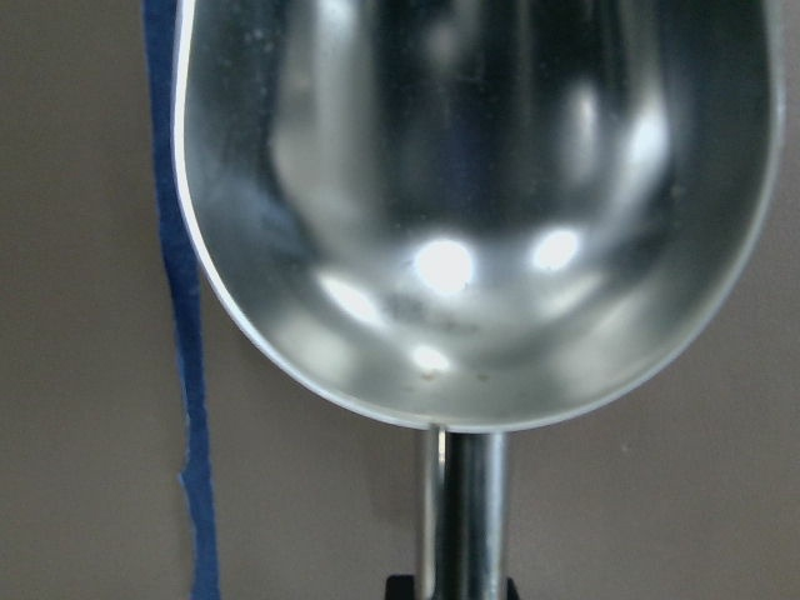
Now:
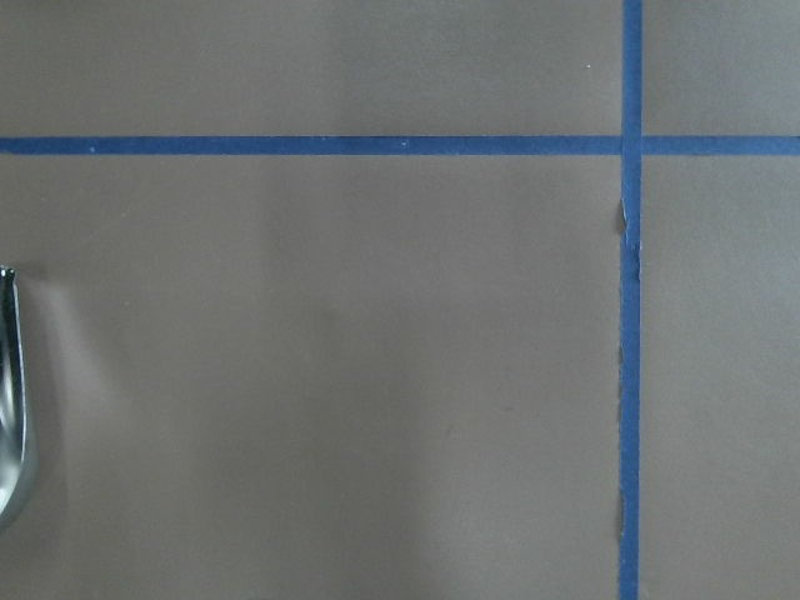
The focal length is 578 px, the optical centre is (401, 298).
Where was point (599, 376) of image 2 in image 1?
out of view
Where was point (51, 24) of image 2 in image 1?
out of view
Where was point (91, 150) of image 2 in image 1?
out of view
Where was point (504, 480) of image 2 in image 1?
out of view
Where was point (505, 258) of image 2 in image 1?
out of view
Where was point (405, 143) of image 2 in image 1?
out of view
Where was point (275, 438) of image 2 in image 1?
out of view
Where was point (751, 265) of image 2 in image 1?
out of view
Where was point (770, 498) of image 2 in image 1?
out of view
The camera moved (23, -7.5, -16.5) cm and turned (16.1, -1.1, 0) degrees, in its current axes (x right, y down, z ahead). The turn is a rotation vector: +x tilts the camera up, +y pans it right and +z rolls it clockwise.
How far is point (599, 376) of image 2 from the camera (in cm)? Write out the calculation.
Same point in image 1: out of view, so can't triangulate
Depth by eye ~ 30.0 cm
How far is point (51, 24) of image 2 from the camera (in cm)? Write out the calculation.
Same point in image 1: out of view, so can't triangulate
Depth by eye ~ 31.7 cm
